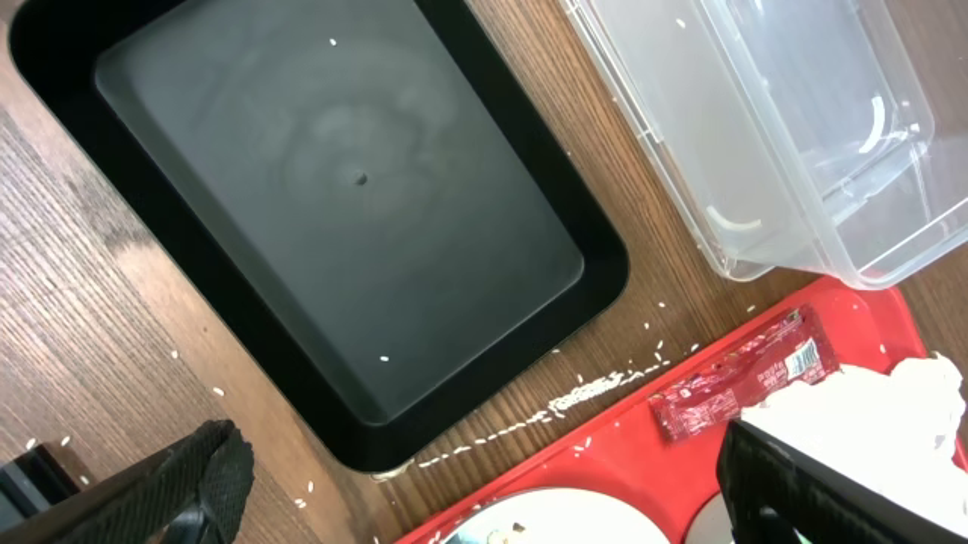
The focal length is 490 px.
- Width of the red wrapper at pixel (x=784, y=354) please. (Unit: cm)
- Around 3.5 centimetres across.
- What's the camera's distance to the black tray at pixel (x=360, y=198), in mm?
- Depth: 281 millimetres.
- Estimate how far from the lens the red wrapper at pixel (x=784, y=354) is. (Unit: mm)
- Maybe 319 millimetres.
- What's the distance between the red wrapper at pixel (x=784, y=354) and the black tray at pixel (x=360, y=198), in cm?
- ~28.6 centimetres
